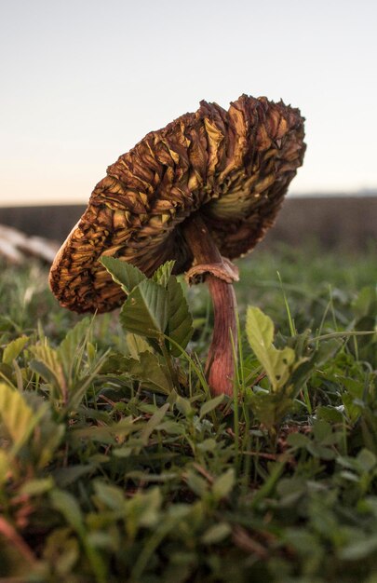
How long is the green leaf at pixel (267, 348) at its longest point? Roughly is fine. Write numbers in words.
twenty-nine millimetres
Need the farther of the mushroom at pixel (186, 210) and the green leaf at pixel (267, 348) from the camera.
the mushroom
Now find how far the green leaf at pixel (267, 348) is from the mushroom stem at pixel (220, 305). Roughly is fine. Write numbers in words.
ninety-two millimetres
